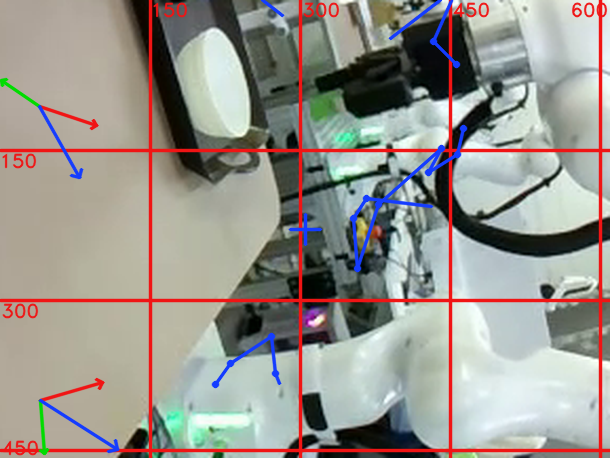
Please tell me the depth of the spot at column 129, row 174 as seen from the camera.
about 65.8 cm
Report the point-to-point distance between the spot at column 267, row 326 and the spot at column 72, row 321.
about 289.5 cm
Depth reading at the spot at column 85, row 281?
about 55.8 cm
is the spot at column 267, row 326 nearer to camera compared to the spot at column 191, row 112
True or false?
false
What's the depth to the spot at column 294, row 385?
about 99.5 cm
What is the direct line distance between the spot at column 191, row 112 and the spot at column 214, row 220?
about 12.3 cm
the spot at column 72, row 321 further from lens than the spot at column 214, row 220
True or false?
false
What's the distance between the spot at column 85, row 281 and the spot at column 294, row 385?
about 49.1 cm
